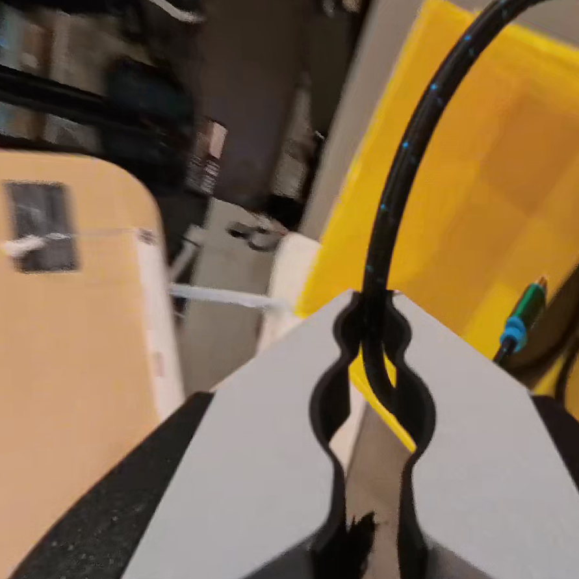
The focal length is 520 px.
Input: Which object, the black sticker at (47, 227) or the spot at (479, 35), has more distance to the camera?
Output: The black sticker at (47, 227).
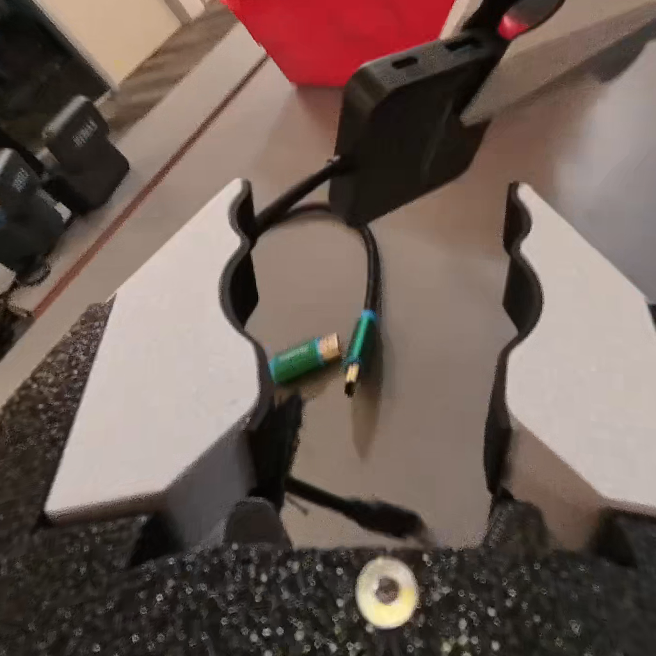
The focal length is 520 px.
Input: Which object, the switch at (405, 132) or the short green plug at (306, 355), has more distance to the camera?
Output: The short green plug.
